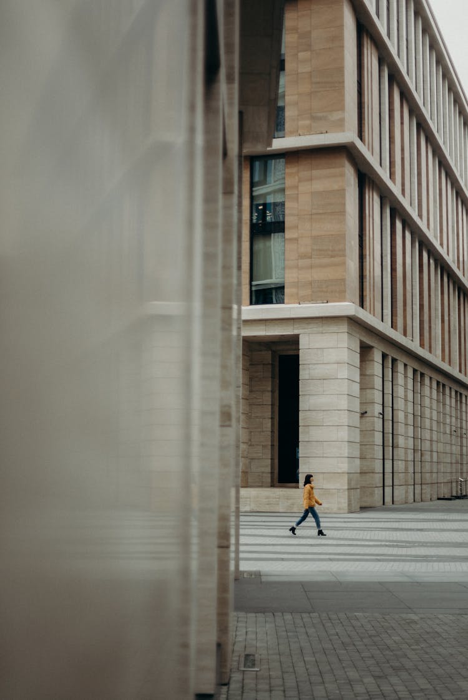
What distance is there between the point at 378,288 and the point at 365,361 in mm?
3299

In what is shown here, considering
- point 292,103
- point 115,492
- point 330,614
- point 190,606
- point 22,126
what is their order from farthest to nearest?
point 292,103 > point 330,614 > point 190,606 > point 115,492 > point 22,126

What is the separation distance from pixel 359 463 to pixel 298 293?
722 centimetres

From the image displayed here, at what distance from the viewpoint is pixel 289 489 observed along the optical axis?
3014 centimetres

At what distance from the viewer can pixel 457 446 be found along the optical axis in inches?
2156

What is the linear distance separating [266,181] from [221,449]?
28993 mm

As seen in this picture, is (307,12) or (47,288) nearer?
(47,288)

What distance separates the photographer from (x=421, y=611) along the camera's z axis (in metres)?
9.90

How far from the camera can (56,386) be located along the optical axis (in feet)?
2.41

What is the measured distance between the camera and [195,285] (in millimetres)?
2820

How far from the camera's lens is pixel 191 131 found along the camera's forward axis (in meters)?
2.58

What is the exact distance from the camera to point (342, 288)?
31406 mm

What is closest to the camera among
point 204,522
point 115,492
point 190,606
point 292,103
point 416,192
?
point 115,492

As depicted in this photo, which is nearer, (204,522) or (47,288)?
(47,288)

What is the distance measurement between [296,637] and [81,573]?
789 centimetres

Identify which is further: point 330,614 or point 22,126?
point 330,614

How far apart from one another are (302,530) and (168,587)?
2045cm

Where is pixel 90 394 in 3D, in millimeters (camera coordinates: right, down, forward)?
(-154, 48, 898)

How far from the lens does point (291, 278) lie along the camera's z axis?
32438mm

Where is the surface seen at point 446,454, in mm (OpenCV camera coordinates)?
(12731, 6281, 50094)

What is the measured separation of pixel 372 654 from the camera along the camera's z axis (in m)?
7.52

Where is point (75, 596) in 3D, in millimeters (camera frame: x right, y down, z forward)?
(-154, 239, 812)

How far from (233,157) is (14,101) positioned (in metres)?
6.32
